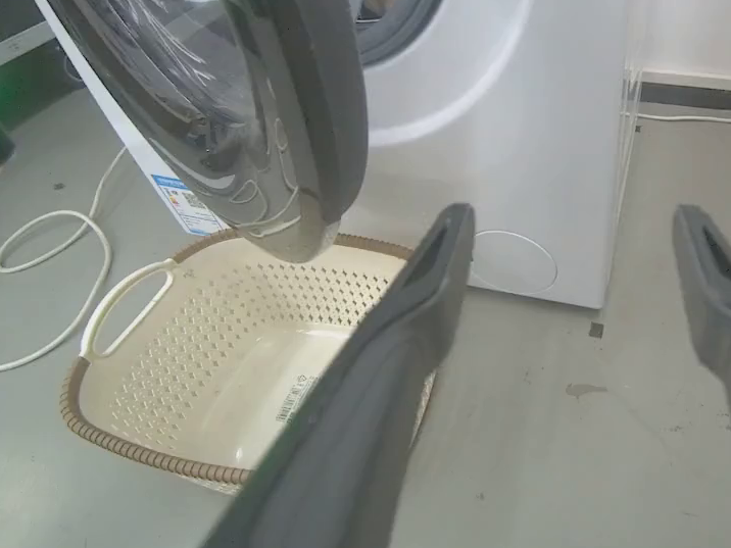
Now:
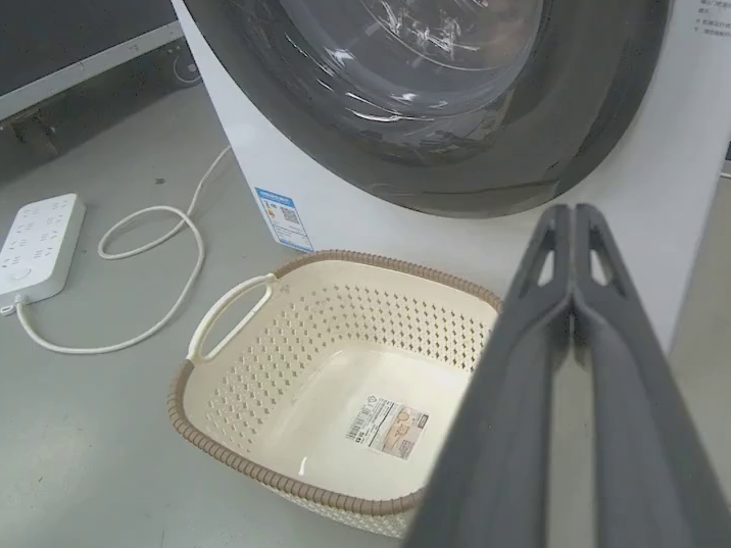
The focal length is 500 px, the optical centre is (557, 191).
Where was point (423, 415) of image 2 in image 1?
hidden
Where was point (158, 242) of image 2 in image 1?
[60, 248]
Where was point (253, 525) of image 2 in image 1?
[184, 521]
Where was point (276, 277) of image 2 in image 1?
[175, 262]
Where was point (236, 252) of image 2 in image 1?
[145, 248]
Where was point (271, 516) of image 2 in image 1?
[202, 511]
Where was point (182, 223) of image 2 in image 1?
[85, 226]
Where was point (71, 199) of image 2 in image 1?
out of view
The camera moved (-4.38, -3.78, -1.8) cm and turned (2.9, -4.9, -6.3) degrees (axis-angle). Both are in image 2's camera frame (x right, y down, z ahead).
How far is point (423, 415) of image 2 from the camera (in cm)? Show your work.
In image 1: hidden, so can't triangulate
Depth ≈ 58.3 cm
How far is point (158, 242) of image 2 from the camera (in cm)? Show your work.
In image 1: (60, 248)
Lens distortion: too large to triangulate
Depth ≈ 80.9 cm
